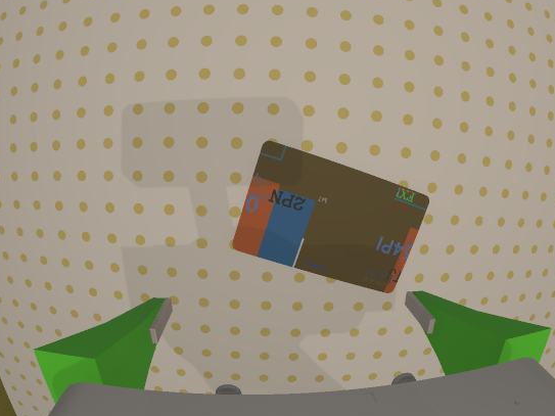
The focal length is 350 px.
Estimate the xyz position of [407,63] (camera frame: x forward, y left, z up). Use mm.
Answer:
(148, -62, 69)

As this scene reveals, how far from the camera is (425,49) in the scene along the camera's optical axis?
0.480ft

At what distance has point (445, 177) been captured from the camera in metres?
0.159

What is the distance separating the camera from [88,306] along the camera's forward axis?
0.170 metres

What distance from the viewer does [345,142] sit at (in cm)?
15.5

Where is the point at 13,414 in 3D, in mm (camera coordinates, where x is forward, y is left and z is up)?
(1172, 1341, -1039)

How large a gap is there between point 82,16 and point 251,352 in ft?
0.654

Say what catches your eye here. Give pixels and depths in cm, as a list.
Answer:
- card [328,219]: 16.1 cm

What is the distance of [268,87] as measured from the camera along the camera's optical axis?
5.89 inches

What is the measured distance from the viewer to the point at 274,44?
0.146m

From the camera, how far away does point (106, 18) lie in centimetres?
14.0

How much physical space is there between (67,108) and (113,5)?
0.057 m

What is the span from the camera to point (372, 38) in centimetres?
14.5

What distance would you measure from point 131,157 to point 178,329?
0.304 ft

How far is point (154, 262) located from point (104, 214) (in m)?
0.035
